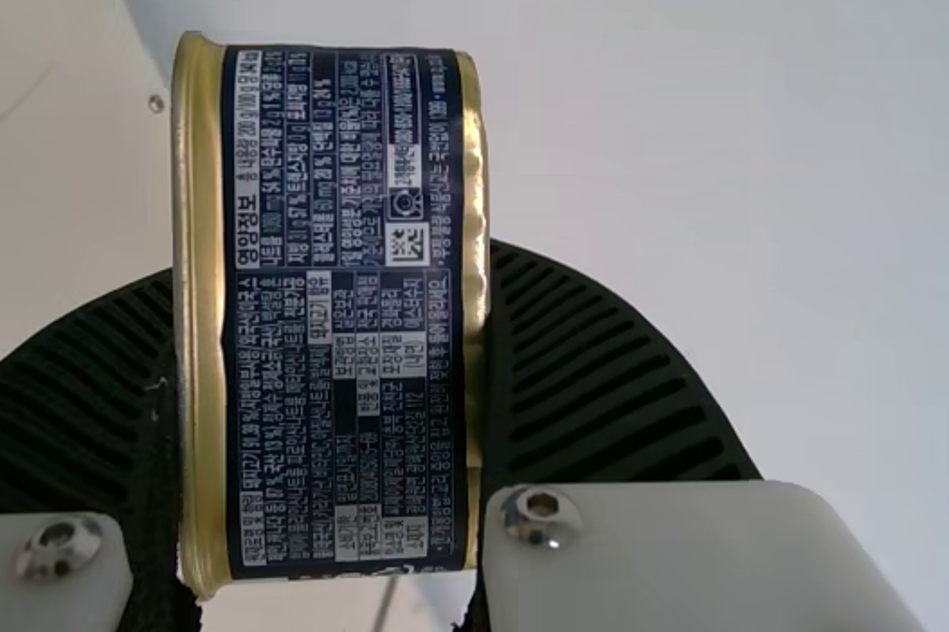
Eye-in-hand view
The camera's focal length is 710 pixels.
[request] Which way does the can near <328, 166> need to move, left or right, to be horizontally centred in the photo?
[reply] right
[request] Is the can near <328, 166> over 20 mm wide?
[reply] Yes.
